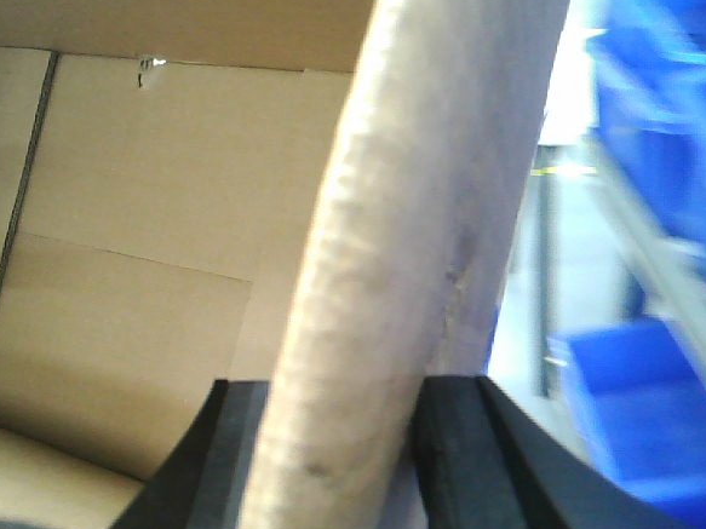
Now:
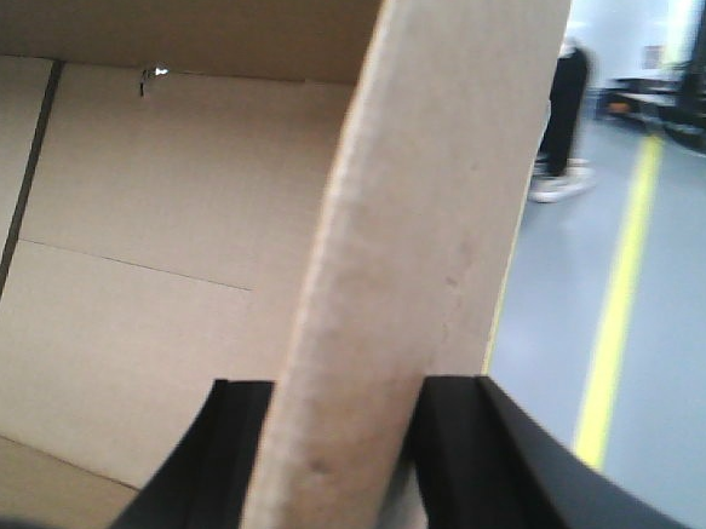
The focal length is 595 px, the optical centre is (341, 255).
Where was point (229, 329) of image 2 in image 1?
[234, 333]
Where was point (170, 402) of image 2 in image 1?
[176, 404]
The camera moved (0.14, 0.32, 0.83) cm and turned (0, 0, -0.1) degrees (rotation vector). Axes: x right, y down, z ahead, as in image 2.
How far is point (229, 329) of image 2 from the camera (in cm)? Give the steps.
In image 1: (234, 333)
Lens distortion: small
Without the rotation = (234, 333) rotated by (0, 0, 0.1) degrees = (234, 333)
Disparity in x = 234 − 229 = 5 px, too small to triangulate
Depth ≈ 35.0 cm
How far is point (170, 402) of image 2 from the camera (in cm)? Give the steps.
In image 1: (176, 404)
Lens distortion: small
Without the rotation = (176, 404) rotated by (0, 0, 0.1) degrees = (176, 404)
Disparity in x = 176 − 170 = 6 px, too small to triangulate
Depth ≈ 34.8 cm
